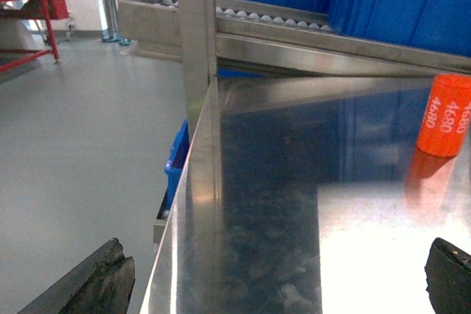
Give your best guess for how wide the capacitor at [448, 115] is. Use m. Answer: 0.048 m
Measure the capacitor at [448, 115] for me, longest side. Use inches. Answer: 3.7 in
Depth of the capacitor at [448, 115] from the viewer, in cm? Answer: 38.5 cm
